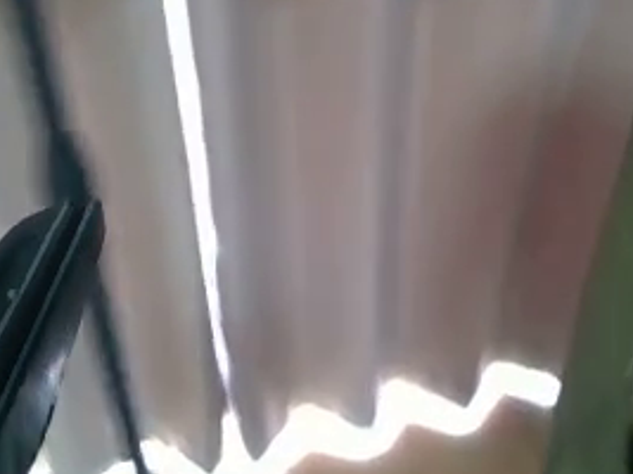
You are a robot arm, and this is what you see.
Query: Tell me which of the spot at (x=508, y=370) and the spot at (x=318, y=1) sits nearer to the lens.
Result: The spot at (x=318, y=1).
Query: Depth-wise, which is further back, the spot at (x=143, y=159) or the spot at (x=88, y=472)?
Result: The spot at (x=88, y=472).
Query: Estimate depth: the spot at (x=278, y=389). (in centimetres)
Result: 108.7 cm.
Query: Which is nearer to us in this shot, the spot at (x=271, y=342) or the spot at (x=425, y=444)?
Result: The spot at (x=271, y=342).
